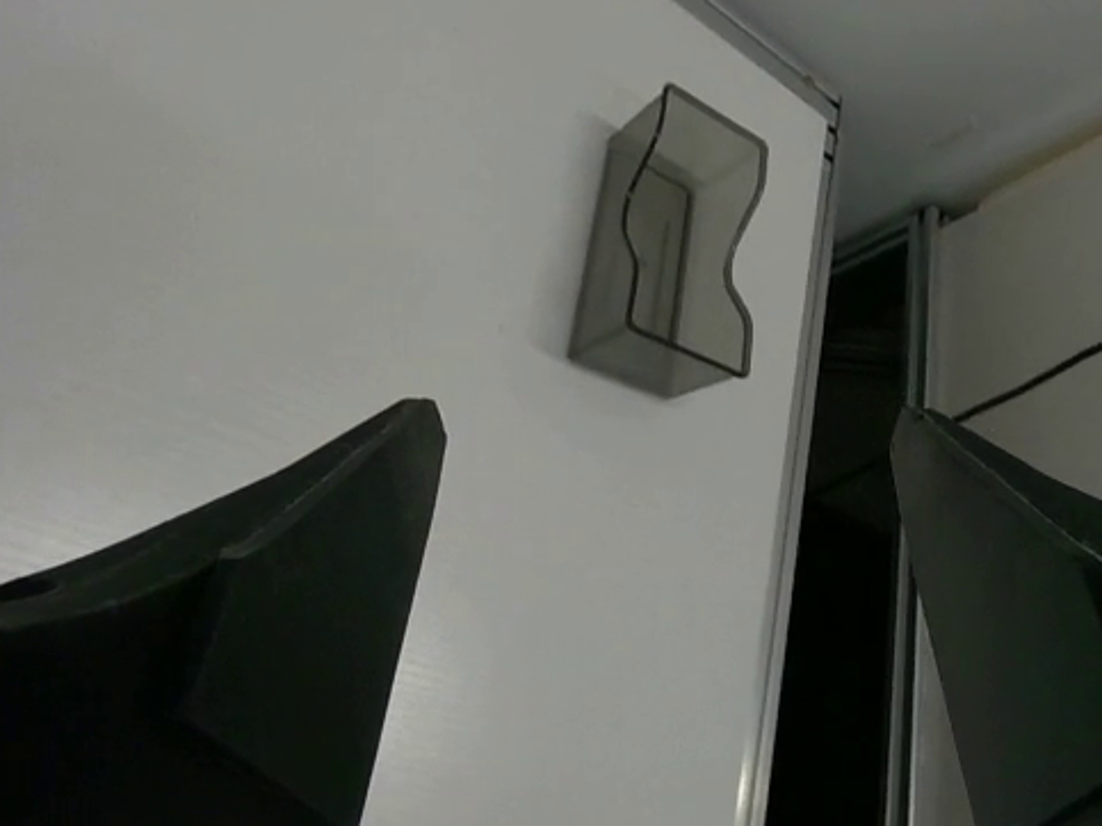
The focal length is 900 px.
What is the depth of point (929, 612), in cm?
12.7
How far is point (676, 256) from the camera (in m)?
0.565
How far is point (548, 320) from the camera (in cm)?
48.8
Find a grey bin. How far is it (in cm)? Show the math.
Position in the image: (667, 286)
Opposite edges: (652, 394), (706, 107)
Size in pixels = √((706 − 652)² + (394 − 107)²) = 292 px
Actual size ≈ 17.3 cm
Distance from the camera = focal length × actual size ÷ size in pixels = 900 × 17.3 ÷ 292 = 53.3 cm
